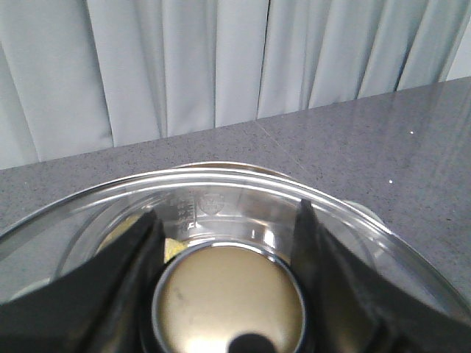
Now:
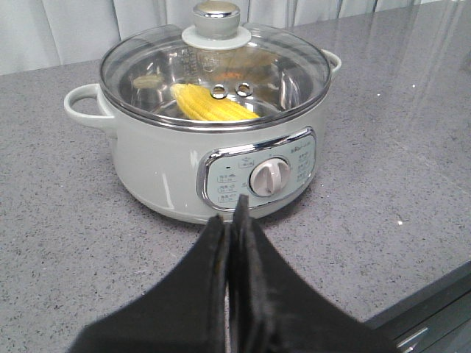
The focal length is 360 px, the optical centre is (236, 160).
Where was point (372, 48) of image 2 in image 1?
[399, 144]
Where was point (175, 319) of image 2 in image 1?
on the gripper
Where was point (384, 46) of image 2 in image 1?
[413, 142]
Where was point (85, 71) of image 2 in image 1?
[65, 173]
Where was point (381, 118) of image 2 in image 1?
hidden
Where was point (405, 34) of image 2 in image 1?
[434, 124]
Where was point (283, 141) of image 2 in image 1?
out of view
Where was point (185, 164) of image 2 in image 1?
out of view
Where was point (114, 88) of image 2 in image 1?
hidden
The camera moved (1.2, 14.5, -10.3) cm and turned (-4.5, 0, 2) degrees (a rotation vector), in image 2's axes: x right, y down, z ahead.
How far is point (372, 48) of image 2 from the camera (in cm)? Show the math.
Match in image 1: (399, 144)
Lens distortion: small
With the camera's turn undone = (399, 144) rotated by (4.5, 0, -2) degrees = (399, 110)
Shift in y = 110 − 48 = 62 px
Pixels from centre = 110 − 160 = -50 px
Depth = (focal length × move down − pixels from centre × move ahead) ÷ shift = (360 × 14.5 − (-50) × (-10.3)) ÷ 62 = (5220 − 515) ÷ 62 = 4705 ÷ 62 = 75.9 cm
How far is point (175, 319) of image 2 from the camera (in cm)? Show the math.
Match in image 1: it moves with the camera, so can't triangulate
Depth ≈ 6.1 cm
